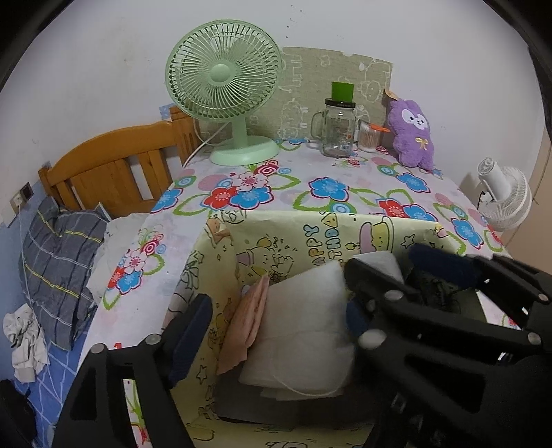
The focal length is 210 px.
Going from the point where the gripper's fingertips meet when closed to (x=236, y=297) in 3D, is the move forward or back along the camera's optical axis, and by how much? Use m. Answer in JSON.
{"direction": "forward", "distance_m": 0.054}

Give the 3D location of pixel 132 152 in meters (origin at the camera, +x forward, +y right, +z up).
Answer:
(0.539, -0.482, 0.296)

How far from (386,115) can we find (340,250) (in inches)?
23.02

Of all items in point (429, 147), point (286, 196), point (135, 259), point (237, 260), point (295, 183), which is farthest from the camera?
point (429, 147)

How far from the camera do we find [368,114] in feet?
1.671

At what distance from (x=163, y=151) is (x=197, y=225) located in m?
0.460

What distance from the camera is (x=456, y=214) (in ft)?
1.048

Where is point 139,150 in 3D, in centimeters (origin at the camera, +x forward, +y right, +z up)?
(54.0, -45.3, 29.6)

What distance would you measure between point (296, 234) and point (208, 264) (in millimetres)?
68

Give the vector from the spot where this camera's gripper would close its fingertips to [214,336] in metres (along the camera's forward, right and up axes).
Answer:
(0.003, -0.045, -0.032)

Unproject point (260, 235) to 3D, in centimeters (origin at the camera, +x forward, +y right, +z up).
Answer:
(16.4, -1.4, 0.4)

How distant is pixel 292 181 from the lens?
15.33 inches

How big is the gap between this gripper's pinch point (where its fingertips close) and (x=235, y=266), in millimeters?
62

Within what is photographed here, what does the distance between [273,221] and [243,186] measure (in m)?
0.249

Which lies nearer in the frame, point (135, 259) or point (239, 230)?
point (239, 230)

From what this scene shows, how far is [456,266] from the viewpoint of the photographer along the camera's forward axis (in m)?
0.091

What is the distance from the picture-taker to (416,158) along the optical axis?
439mm

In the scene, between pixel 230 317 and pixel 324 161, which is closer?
pixel 230 317

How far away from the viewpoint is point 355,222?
0.152m

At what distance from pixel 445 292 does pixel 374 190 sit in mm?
285

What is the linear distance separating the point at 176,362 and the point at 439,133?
85.6 cm

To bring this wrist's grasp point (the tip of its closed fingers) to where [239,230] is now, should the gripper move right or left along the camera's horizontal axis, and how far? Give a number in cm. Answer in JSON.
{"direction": "left", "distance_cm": 2.9}

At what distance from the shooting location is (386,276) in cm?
8.7

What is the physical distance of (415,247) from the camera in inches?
4.92

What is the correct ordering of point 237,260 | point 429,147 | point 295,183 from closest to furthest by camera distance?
point 237,260
point 295,183
point 429,147

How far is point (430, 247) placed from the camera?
11.5cm

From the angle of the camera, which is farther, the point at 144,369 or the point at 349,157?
the point at 349,157
